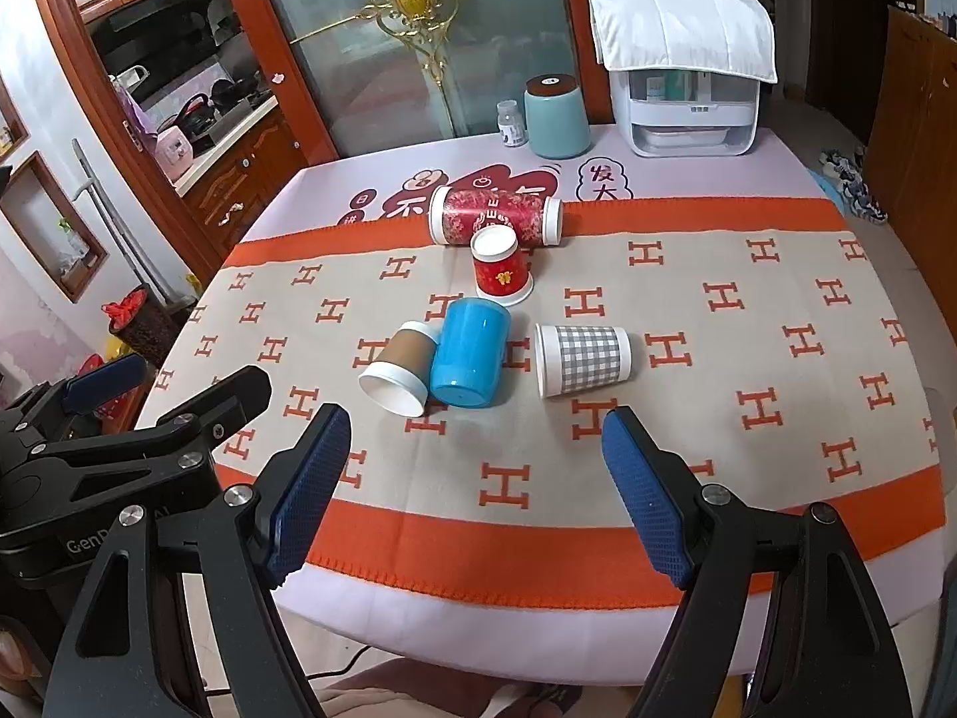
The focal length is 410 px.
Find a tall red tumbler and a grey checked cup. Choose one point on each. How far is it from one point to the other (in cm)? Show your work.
Tall red tumbler: at (495, 214), depth ≈ 55.8 cm
Grey checked cup: at (583, 361), depth ≈ 38.9 cm
Difference in the image plane ≈ 19.8 cm
Depth difference = 55.8 - 38.9 = 16.9 cm
Total distance = √(difference in the image plane² + depth difference²) = √(19.8² + 16.9²) = 26.0 cm
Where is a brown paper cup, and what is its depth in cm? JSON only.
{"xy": [402, 369], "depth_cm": 42.9}
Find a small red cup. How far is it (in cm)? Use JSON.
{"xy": [502, 266], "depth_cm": 49.6}
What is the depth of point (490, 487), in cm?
38.7
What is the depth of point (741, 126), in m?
0.581
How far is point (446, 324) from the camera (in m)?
0.468
